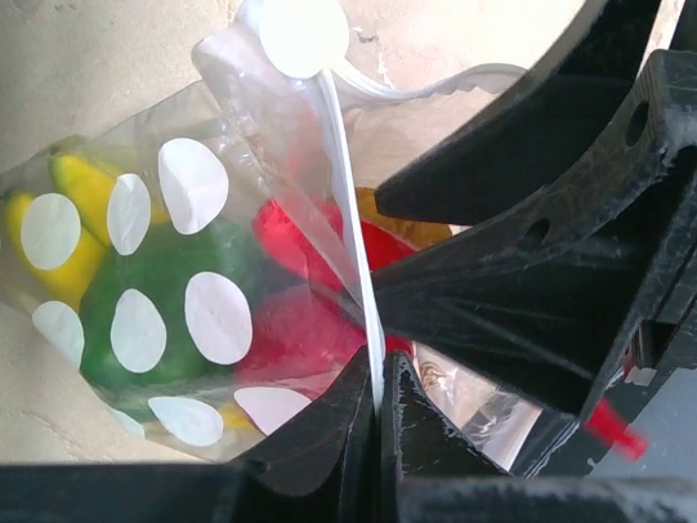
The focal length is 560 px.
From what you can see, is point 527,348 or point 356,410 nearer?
point 356,410

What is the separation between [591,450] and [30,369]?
0.407 meters

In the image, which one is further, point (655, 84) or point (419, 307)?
point (419, 307)

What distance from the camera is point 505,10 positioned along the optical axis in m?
0.377

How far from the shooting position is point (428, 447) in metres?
0.082

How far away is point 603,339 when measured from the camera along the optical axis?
131 millimetres

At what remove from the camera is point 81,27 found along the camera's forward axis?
0.987ft

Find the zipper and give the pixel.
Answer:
(340, 173)

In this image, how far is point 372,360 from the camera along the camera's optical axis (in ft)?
0.401

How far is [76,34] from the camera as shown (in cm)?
30.1

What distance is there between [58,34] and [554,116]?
260 mm

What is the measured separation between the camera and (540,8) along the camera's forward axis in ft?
1.267

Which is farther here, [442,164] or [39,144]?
[39,144]

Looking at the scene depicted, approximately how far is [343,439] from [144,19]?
11.51 inches

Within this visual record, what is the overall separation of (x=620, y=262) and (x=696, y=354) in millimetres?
40

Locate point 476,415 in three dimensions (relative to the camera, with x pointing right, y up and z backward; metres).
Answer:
(0.097, -0.116, -0.410)

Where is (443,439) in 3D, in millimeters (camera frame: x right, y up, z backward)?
(15, -28, -86)

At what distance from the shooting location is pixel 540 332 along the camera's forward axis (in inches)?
5.60
